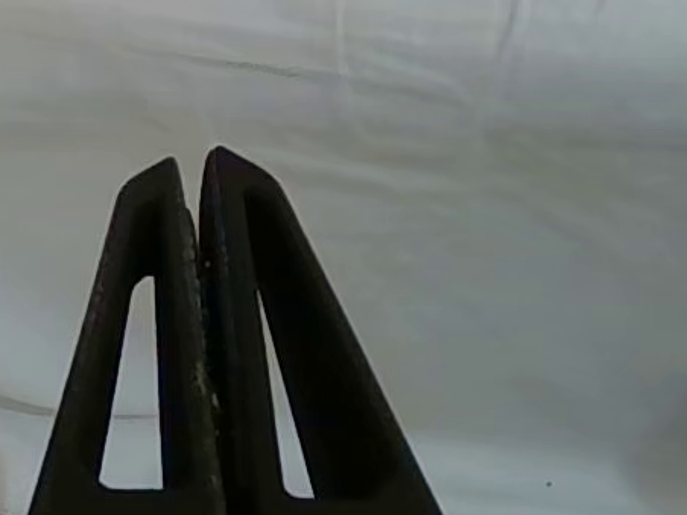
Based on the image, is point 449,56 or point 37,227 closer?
point 449,56

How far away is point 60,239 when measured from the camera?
0.378 metres

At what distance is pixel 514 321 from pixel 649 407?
2.97 inches

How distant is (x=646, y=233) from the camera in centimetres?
37.7

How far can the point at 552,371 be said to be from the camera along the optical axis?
0.433 m

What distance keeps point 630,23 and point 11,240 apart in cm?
23.2

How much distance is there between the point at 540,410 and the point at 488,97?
165mm

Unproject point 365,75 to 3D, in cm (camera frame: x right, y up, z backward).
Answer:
(0.6, 6.0, -33.4)

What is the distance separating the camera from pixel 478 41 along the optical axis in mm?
333

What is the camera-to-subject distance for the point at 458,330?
16.34 inches

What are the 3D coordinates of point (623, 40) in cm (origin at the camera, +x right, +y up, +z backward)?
(8.4, 6.8, -33.7)

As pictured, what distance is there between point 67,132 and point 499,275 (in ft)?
0.551

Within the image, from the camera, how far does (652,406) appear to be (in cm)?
44.5

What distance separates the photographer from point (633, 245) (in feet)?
1.248

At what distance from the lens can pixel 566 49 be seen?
335 millimetres

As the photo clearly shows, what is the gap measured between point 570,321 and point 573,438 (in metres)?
0.076

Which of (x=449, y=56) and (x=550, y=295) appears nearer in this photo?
(x=449, y=56)

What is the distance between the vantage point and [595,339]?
417 millimetres

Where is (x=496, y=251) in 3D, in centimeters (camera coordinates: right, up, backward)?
(5.2, 0.2, -38.3)

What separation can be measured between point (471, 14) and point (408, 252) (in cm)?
9.1
